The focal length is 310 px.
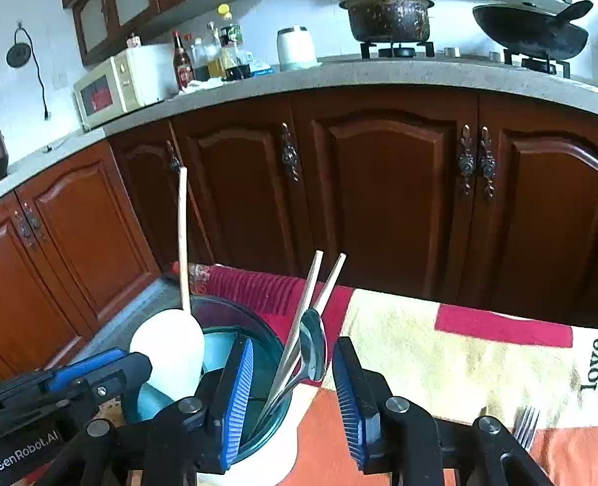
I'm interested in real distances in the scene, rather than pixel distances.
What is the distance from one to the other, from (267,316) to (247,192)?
551mm

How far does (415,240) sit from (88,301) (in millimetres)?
1155

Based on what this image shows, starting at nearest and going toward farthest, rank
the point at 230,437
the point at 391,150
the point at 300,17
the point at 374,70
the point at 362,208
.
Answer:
the point at 230,437 → the point at 374,70 → the point at 391,150 → the point at 362,208 → the point at 300,17

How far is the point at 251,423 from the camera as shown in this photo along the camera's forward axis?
169mm

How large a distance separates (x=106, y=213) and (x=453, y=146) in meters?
1.156

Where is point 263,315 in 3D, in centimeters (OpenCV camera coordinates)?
(-4.1, 8.5, 35.7)

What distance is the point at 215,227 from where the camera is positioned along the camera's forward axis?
38.53 inches

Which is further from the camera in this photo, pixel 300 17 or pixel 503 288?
pixel 300 17

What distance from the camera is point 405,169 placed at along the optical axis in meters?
0.617

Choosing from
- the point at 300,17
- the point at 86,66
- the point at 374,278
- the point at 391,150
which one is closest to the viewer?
the point at 391,150

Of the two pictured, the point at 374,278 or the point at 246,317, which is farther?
the point at 374,278

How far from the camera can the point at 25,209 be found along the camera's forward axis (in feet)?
2.376

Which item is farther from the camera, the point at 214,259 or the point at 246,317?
the point at 214,259

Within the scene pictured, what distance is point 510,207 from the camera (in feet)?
1.769

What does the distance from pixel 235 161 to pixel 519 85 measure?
69.6 cm

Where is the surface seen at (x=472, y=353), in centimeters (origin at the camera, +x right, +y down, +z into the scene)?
(17.1, 10.4, 25.5)

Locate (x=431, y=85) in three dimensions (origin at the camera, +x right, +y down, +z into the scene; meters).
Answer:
(0.250, -0.302, 0.495)

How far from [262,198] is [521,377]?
2.392ft

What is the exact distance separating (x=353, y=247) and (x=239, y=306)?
598 mm

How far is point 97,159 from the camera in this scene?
3.143 feet

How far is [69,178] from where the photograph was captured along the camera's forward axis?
866 millimetres

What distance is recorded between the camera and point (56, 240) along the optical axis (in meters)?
0.853

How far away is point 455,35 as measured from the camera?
0.790 meters
